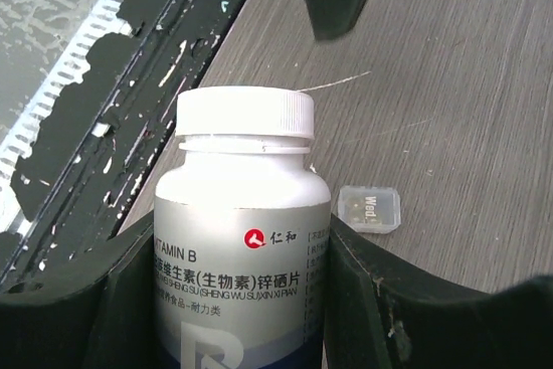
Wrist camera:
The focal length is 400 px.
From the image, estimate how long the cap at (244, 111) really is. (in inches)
Approximately 1.4 in.
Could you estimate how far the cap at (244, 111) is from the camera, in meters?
0.095 m.
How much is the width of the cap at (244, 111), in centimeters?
roughly 1.1 cm
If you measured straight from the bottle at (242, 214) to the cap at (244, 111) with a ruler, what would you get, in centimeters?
It's about 2.5 cm.
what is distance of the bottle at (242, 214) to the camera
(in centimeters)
Roughly 9.1 cm from the viewpoint.
